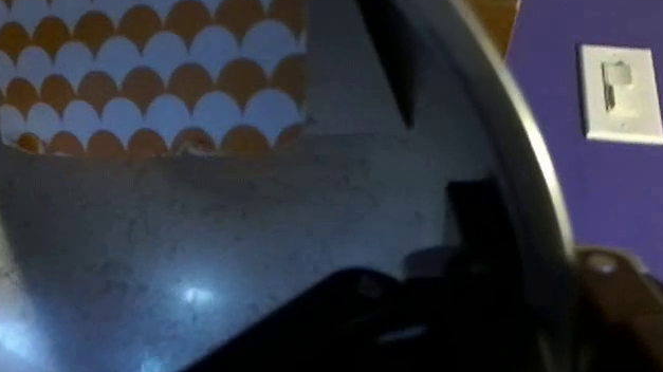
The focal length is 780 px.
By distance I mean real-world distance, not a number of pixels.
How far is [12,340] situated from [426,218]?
12.6 centimetres

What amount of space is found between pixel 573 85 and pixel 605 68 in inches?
1.70

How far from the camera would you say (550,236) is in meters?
0.126

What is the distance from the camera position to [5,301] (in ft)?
0.732

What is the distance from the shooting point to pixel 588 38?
2.736ft

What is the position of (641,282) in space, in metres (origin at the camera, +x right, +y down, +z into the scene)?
(0.049, 0.015, 0.123)

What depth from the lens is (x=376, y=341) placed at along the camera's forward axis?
11.8cm

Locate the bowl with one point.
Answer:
(177, 218)

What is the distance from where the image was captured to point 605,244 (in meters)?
0.725

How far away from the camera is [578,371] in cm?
12.6

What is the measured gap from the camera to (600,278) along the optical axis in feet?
0.407

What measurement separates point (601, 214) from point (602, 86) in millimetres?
149

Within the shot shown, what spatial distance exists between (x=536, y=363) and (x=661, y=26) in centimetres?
84.6

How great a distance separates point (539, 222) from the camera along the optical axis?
0.411ft

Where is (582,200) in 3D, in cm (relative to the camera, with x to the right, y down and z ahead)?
(24.2, 1.3, 74.3)

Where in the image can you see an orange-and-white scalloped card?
(145,23)
